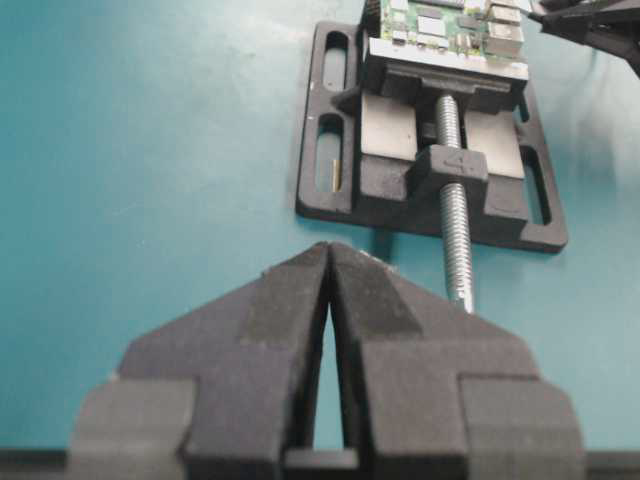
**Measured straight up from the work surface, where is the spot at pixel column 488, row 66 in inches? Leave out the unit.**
2

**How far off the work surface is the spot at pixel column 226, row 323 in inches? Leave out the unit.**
8

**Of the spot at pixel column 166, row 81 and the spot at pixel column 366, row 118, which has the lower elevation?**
spot at pixel column 166, row 81

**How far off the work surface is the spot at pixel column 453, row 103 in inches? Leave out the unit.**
2

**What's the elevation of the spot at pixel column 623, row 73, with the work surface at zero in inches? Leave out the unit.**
0

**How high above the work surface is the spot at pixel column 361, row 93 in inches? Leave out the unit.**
1

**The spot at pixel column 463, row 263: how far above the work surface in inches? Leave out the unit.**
2

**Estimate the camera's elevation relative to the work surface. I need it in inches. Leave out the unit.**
11

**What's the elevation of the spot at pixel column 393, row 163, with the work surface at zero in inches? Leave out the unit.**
1

